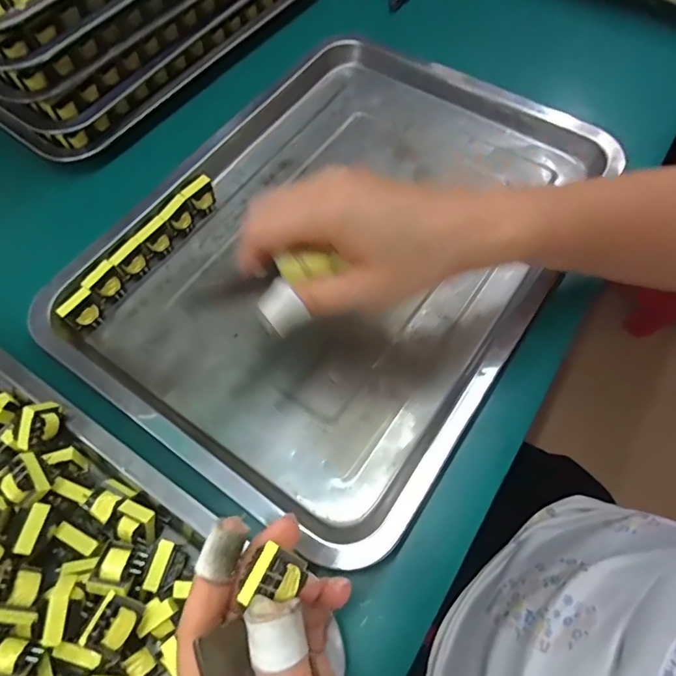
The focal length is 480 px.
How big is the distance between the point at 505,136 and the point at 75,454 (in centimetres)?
41.1

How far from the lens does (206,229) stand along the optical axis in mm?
384

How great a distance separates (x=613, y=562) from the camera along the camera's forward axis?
1.131 feet

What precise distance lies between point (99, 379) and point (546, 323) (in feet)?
0.997

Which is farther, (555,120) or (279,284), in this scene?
(555,120)

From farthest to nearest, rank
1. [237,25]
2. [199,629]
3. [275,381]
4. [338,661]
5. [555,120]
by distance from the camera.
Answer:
[237,25]
[555,120]
[275,381]
[338,661]
[199,629]

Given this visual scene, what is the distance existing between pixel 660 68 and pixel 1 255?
0.824 metres

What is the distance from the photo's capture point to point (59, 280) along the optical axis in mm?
336

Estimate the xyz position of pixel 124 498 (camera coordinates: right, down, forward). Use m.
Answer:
(-0.118, 0.089, 0.265)

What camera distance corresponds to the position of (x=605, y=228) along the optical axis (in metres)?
0.270

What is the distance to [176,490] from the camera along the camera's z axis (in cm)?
26.8

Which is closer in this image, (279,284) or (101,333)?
(279,284)

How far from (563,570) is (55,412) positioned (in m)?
0.361

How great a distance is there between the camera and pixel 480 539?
1.739 feet

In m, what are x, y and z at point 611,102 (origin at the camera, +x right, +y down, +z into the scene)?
(0.349, -0.300, 0.611)

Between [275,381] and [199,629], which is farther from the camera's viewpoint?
[275,381]

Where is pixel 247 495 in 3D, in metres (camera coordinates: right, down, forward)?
(-0.050, 0.087, 0.265)

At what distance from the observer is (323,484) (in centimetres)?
28.3

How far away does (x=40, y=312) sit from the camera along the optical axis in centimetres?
32.1

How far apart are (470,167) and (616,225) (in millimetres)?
164

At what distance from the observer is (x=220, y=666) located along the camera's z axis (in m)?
0.183

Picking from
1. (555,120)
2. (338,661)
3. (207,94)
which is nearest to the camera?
(338,661)

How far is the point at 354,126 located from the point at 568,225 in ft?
0.821
